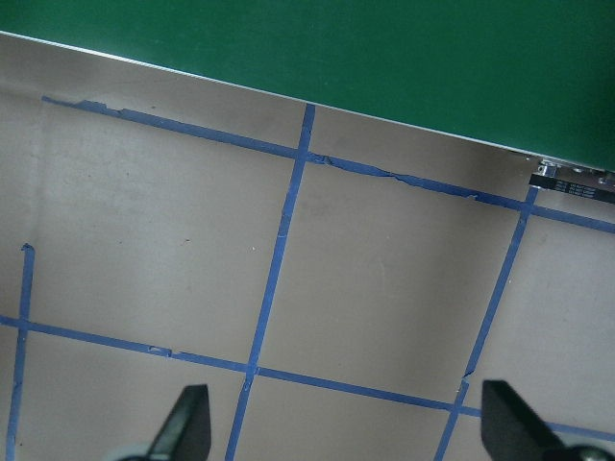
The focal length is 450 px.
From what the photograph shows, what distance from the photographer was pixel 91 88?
42.1cm

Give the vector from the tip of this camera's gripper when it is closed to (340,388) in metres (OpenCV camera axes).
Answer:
(0.023, 0.120, 0.342)

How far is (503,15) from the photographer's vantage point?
1.150 ft

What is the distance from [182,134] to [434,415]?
41.4cm

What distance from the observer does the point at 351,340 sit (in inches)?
19.26

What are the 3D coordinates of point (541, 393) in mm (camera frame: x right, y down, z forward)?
(266, 187, 511)

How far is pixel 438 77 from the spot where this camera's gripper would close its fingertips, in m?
0.282

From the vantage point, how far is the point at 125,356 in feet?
1.598

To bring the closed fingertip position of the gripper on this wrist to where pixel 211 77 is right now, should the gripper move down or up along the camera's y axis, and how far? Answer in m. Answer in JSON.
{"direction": "up", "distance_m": 0.178}

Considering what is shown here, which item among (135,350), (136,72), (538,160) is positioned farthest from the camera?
(135,350)

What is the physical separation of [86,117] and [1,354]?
27.8 cm

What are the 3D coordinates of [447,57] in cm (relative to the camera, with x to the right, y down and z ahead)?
(10.9, -13.8, 35.5)

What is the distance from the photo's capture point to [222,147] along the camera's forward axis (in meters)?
0.437

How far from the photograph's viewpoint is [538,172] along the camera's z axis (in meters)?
0.414

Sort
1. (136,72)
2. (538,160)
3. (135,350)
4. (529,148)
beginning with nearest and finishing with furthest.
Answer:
(529,148)
(136,72)
(538,160)
(135,350)

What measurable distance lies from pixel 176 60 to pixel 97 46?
6.1 centimetres

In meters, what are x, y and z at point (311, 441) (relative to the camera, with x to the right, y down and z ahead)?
(0.003, 0.245, 0.518)

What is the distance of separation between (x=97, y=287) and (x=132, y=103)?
0.635ft

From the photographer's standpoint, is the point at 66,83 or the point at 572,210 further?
the point at 572,210

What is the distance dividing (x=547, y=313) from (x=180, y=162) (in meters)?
0.421

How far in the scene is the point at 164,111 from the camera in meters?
0.428

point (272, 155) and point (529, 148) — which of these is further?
point (272, 155)

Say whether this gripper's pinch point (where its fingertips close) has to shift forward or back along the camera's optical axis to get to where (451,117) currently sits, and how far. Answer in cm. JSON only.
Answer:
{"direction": "forward", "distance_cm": 20.3}

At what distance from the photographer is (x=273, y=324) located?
18.99 inches

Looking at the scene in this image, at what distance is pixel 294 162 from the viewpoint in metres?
0.442

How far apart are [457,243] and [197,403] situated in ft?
1.265
